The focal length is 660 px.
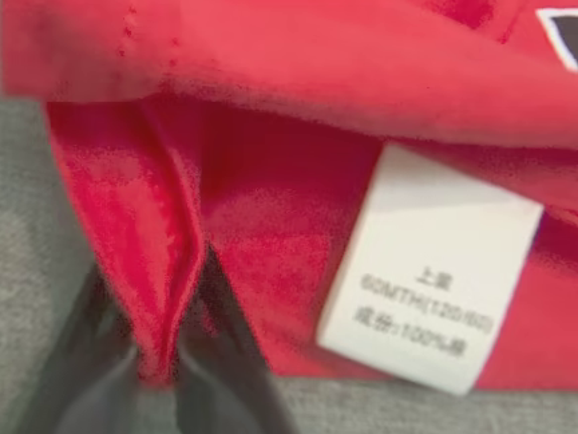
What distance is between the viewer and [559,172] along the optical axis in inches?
4.57

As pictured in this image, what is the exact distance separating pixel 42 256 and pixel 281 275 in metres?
0.038

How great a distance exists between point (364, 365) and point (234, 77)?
5.1 cm

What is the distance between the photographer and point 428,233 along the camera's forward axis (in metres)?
0.105

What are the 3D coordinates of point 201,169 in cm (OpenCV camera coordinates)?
(-1.3, -0.8, 10.1)

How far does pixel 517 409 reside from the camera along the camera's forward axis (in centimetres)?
12.3

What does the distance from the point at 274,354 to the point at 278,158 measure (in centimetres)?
3.1

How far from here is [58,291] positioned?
8.8 centimetres

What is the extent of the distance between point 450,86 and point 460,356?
0.040 meters

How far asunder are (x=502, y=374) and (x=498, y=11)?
0.248 ft

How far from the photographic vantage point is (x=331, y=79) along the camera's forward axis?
89 mm

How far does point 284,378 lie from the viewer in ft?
0.337

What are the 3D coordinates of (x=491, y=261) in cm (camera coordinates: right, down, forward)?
(3.0, 0.7, 10.7)

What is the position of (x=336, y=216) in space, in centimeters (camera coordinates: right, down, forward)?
(0.7, 0.0, 10.9)

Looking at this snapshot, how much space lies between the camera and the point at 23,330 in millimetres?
84

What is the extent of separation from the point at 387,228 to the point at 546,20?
8.5 cm

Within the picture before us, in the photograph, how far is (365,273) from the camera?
0.329ft

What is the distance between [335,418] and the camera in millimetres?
105
